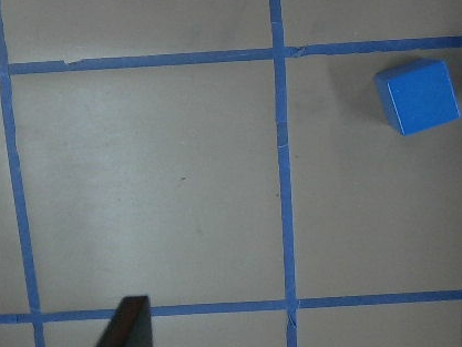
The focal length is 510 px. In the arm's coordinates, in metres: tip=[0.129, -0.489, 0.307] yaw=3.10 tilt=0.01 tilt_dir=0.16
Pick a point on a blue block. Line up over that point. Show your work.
Blue block: pixel (417, 95)
Spot straight below the gripper: (284, 149)
Error right in the image ≈ 0.106 m
Error up in the image ≈ 0.050 m
Image right, in the arm's axes = (cos(yaw), sin(yaw)) = (cos(3.10), sin(3.10)) = (-0.999, 0.042)
Image up, in the arm's axes = (-sin(yaw), cos(yaw)) = (-0.042, -0.999)
Move = error right × image right + error up × image up = 0.106 × (-0.999, 0.042) + 0.050 × (-0.042, -0.999) = (-0.108, -0.045) m
New position = tip + move = (0.129, -0.489) + (-0.108, -0.045) = (0.021, -0.534) m
Distance to move = √((-0.108)² + (-0.045)²) = 0.117 m
Lined up to begin with (within 0.02 m)? 0.117 ≥ 0.02, so no
